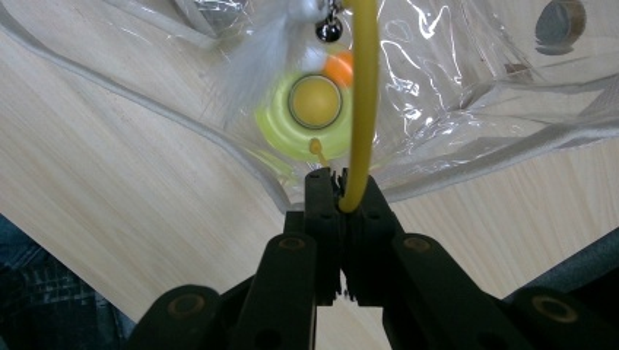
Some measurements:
Give the depth of the round dark button at x=558, y=25 relative to the camera.
28.9 centimeters.
How far away does pixel x=197, y=253 sit from the point where this was shot?
32.1 centimeters.
Pick the farther one: pixel x=497, y=131 or pixel x=40, y=117.
Pixel x=497, y=131.
